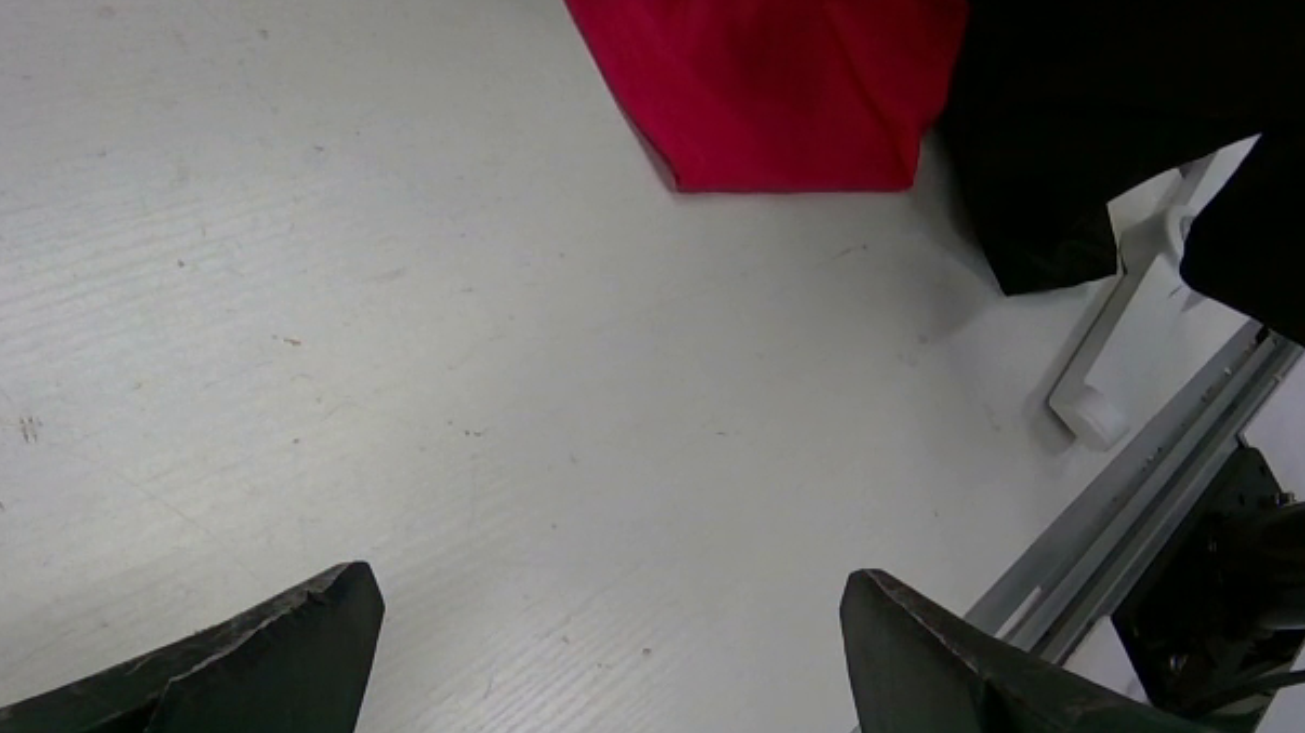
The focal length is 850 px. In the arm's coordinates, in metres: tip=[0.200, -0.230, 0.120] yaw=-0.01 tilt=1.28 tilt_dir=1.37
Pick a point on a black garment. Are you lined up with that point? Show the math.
Black garment: at (1098, 81)
Going straight down, the gripper lands at: (418, 659)
Error right in the picture ≈ 0.240 m
Error up in the picture ≈ 0.250 m
Picture right, in the arm's axes = (cos(yaw), sin(yaw)) = (cos(-0.01), sin(-0.01)) = (1.000, -0.010)
Picture up, in the arm's axes = (-sin(yaw), cos(yaw)) = (0.010, 1.000)
Move = error right × picture right + error up × picture up = 0.240 × (1.000, -0.010) + 0.250 × (0.010, 1.000) = (0.242, 0.248) m
Goal = tip + move = (0.200, -0.230) + (0.242, 0.248) = (0.442, 0.018) m
Length of the move = √(0.242² + 0.248²) = 0.347 m
Lined up (within 0.02 m)? 0.347 ≥ 0.02, so no
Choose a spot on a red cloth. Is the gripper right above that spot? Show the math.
Red cloth: at (771, 76)
Going straight down, the gripper lands at: (418, 659)
Error right in the picture ≈ 0.121 m
Error up in the picture ≈ 0.253 m
Picture right, in the arm's axes = (cos(yaw), sin(yaw)) = (cos(-0.01), sin(-0.01)) = (1.000, -0.010)
Picture up, in the arm's axes = (-sin(yaw), cos(yaw)) = (0.010, 1.000)
Move = error right × picture right + error up × picture up = 0.121 × (1.000, -0.010) + 0.253 × (0.010, 1.000) = (0.124, 0.252) m
Goal = tip + move = (0.200, -0.230) + (0.124, 0.252) = (0.324, 0.022) m
Length of the move = √(0.124² + 0.252²) = 0.281 m
Lined up (within 0.02 m)? 0.281 ≥ 0.02, so no
